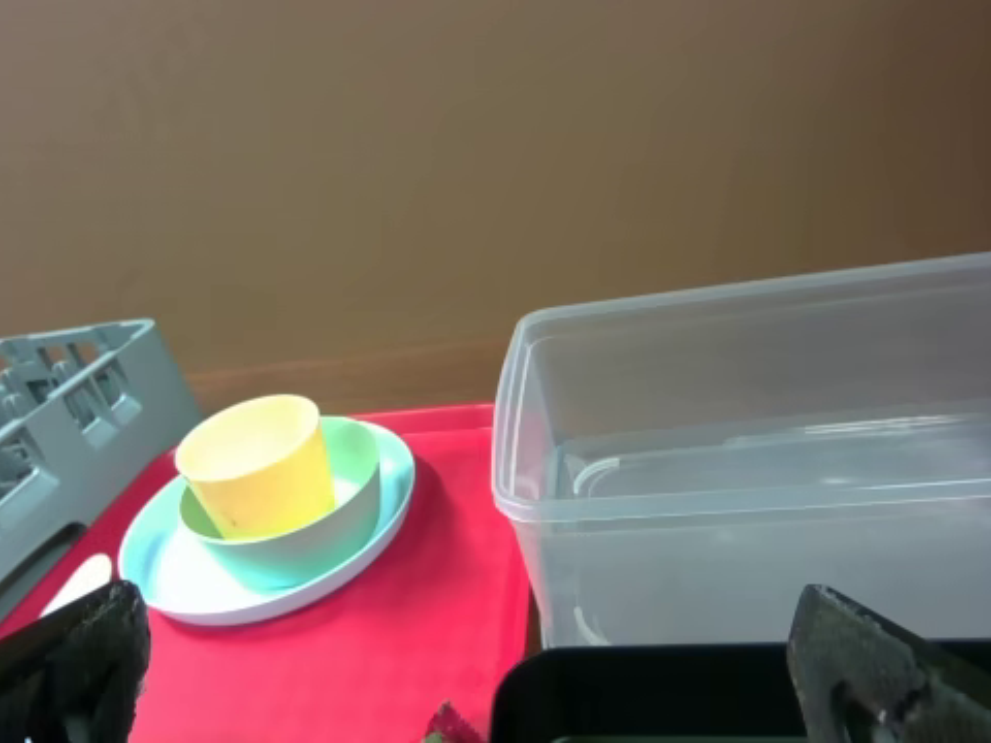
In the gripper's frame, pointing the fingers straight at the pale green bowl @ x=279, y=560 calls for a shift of 3.9 inches to the left and 6.5 inches down.
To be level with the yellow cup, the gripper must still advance 8.6 inches.
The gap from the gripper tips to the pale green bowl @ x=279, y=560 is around 11.0 inches.
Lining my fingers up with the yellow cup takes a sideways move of 4.4 inches to the left.
